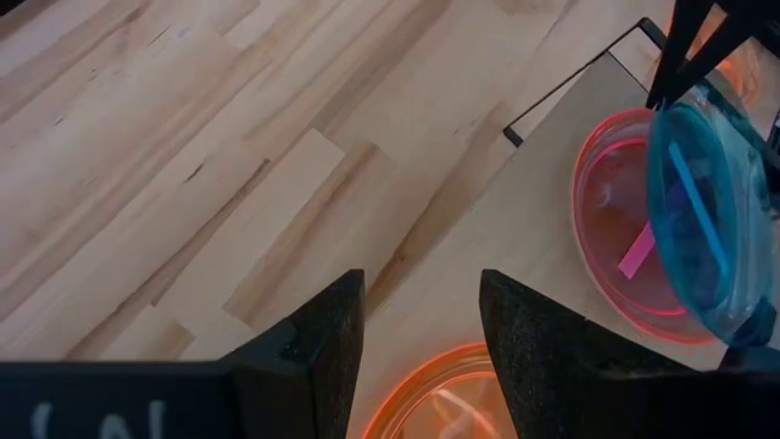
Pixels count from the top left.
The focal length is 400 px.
How much does the wrist need to advance for the fingertips to be even with the pink plate at pixel (622, 232)? No need to be exact. Write numbers in words. -> Fifteen centimetres
State the lateral offset of the pink plate at pixel (622, 232) with respect to the gripper tips. No need to be exact. Write numbers in words. -> Fourteen centimetres to the right
